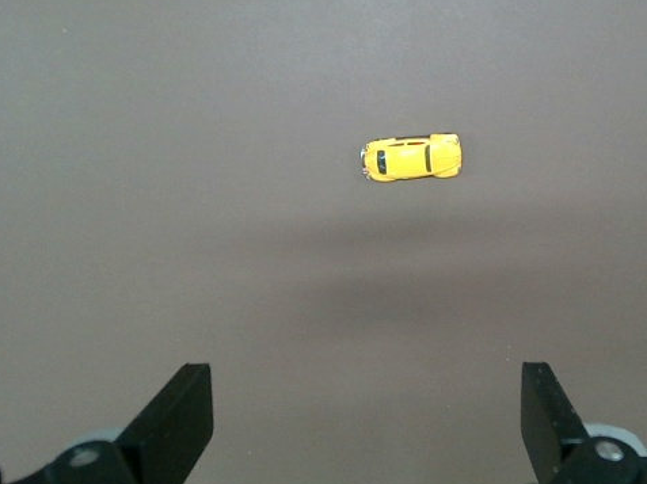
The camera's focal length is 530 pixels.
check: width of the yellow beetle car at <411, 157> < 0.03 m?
no
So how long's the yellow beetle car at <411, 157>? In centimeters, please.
10.7 cm
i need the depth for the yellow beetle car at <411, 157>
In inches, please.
22.0 in
